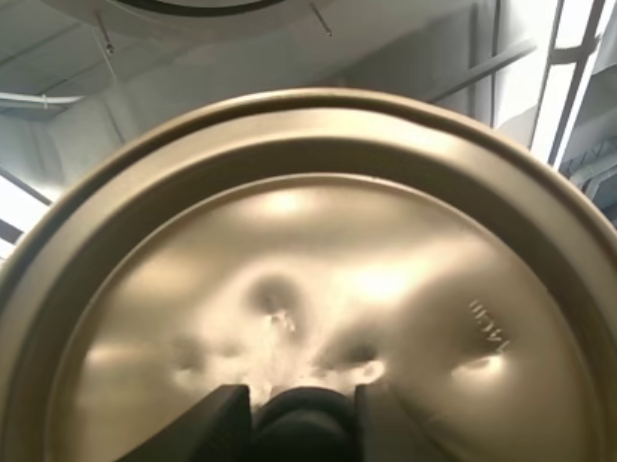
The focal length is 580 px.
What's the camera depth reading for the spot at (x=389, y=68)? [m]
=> 1.19 m
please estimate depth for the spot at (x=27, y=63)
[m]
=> 1.25 m
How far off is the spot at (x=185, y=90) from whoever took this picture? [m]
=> 1.23 m
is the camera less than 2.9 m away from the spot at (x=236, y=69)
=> yep
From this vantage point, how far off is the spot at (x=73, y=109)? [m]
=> 1.30 m
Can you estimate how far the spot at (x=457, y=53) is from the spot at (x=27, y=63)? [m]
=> 0.87 m
